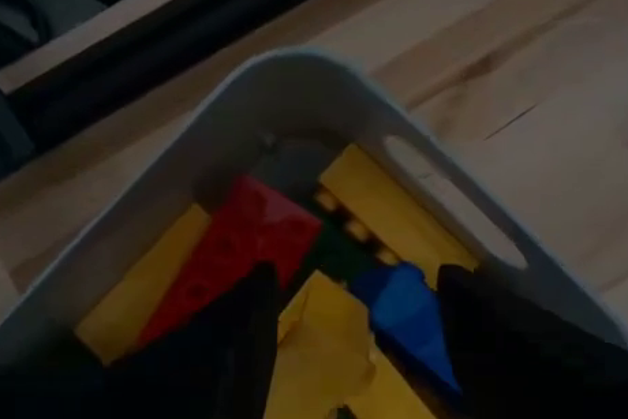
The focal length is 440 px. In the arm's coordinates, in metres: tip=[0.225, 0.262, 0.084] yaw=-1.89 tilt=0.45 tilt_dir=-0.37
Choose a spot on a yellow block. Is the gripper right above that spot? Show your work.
Yellow block: pixel (321, 356)
Where the gripper would land: (353, 279)
Error right in the image ≈ -0.011 m
Error up in the image ≈ -0.021 m
Image right, in the arm's axes = (cos(yaw), sin(yaw)) = (cos(-1.89), sin(-1.89)) = (-0.314, -0.949)
Image up, in the arm's axes = (-sin(yaw), cos(yaw)) = (0.949, -0.314)
Move = error right · image right + error up · image up = -0.011 · (-0.314, -0.949) + (-0.021) · (0.949, -0.314) = (-0.016, 0.017) m
Target = tip + move = (0.225, 0.262) + (-0.016, 0.017) = (0.209, 0.279) m
Distance to move = √((-0.016)² + 0.017²) = 0.023 m
Lined up (within 0.02 m)? 0.023 ≥ 0.02, so no
